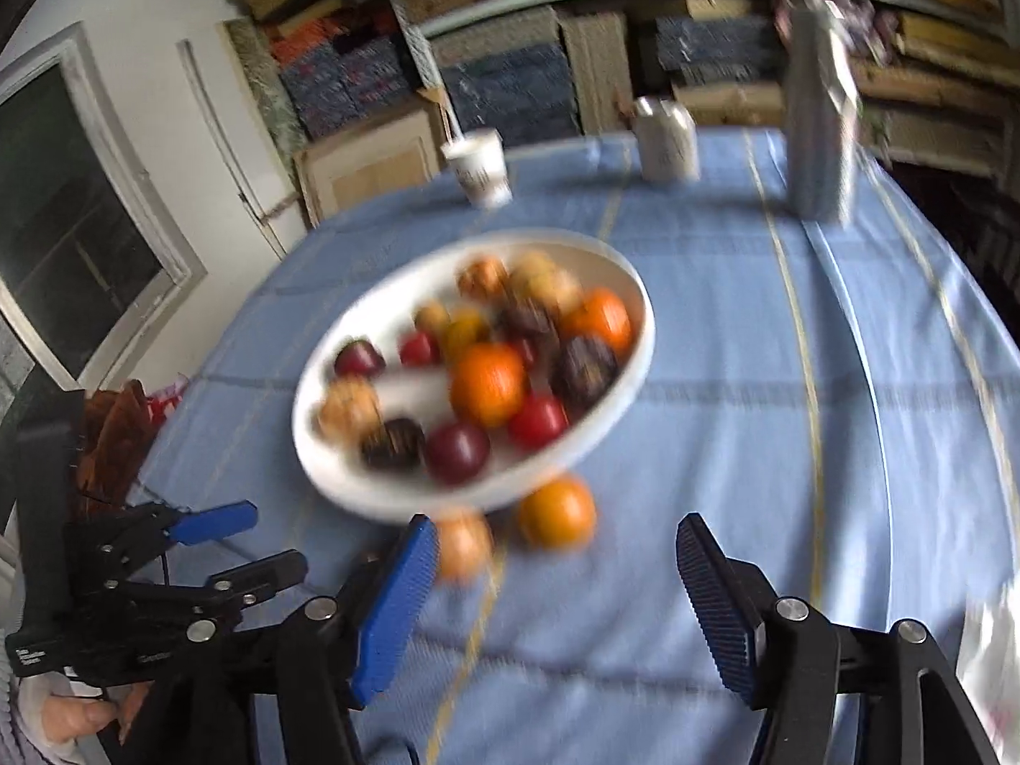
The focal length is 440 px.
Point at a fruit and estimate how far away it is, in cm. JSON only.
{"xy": [554, 516], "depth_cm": 19.2}
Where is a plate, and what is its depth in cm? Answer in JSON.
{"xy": [378, 315], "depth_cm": 35.0}
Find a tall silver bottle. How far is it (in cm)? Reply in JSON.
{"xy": [822, 104], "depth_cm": 24.9}
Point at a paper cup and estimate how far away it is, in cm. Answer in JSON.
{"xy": [475, 156], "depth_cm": 45.0}
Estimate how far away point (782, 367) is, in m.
0.248
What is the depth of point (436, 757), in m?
0.154
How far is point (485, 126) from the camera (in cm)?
119.3
